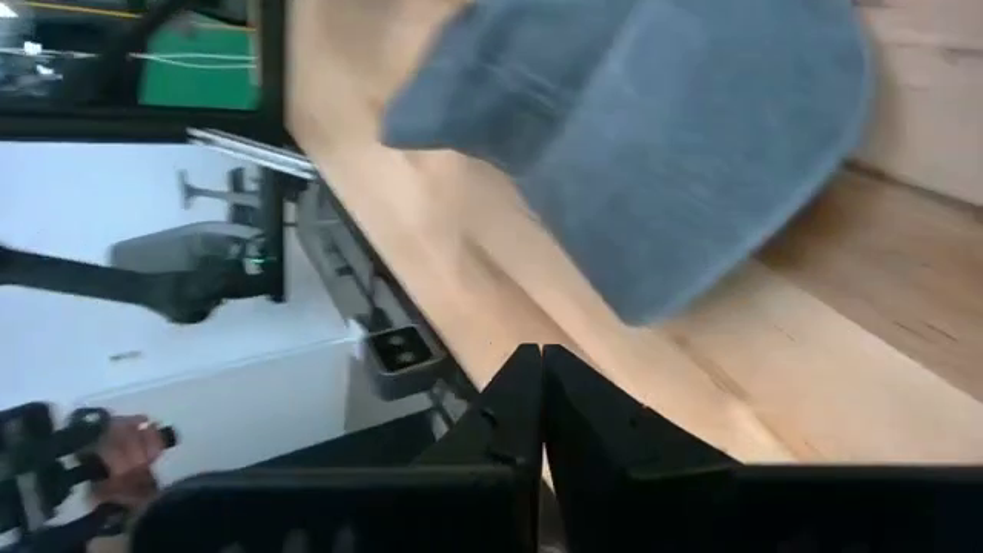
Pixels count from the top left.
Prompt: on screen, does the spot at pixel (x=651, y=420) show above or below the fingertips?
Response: below

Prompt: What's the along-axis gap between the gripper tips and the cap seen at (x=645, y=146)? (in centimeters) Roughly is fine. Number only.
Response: 6

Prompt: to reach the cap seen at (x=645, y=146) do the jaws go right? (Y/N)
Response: Y

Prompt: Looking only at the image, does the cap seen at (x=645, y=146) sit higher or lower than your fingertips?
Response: higher

